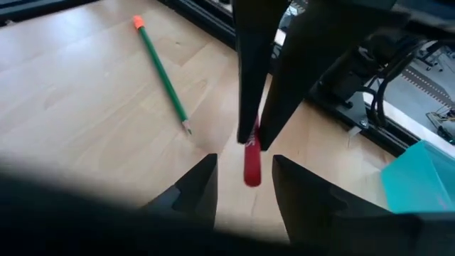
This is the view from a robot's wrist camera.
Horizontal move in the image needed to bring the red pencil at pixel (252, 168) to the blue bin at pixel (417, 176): right.
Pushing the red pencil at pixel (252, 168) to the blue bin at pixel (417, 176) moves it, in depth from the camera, farther
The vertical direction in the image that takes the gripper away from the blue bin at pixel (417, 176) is up.
